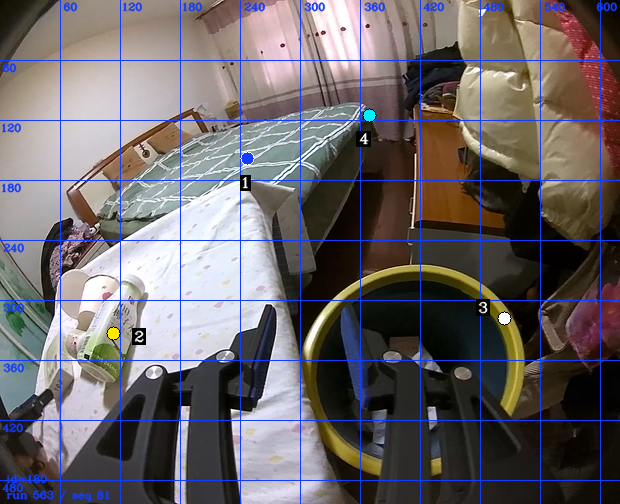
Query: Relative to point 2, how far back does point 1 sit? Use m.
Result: 1.024 m
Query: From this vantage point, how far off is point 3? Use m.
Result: 0.182 m
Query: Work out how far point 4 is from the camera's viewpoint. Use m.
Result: 1.752 m
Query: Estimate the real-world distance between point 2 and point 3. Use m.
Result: 0.427 m
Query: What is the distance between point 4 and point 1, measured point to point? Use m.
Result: 1.217 m
